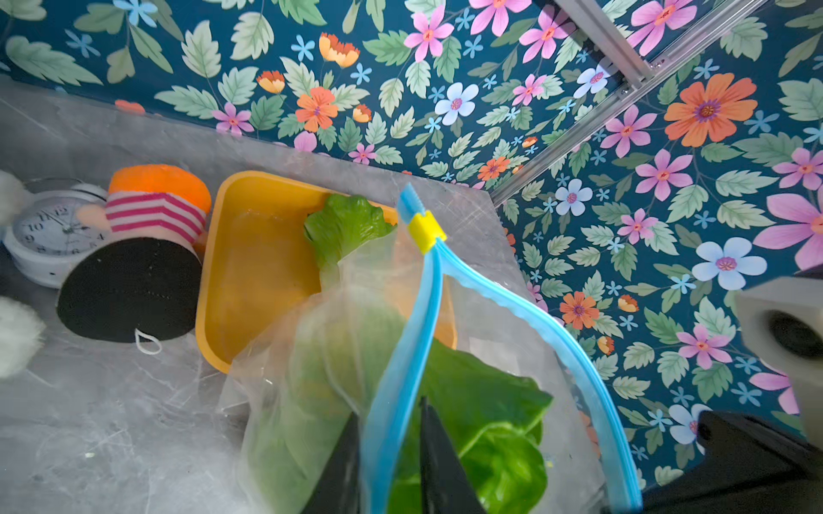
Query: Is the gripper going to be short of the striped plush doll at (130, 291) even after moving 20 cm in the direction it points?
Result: Nope.
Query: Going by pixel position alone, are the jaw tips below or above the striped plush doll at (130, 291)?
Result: Below.
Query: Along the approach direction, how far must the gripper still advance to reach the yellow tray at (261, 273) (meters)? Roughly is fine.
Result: 0.29 m.
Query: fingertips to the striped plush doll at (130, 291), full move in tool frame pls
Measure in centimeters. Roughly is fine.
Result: Left 23 cm, down 5 cm and forward 15 cm.
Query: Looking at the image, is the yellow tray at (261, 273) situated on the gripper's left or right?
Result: Left.
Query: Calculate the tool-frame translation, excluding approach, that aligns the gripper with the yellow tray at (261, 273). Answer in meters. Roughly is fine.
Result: Left 0.19 m and down 0.11 m.
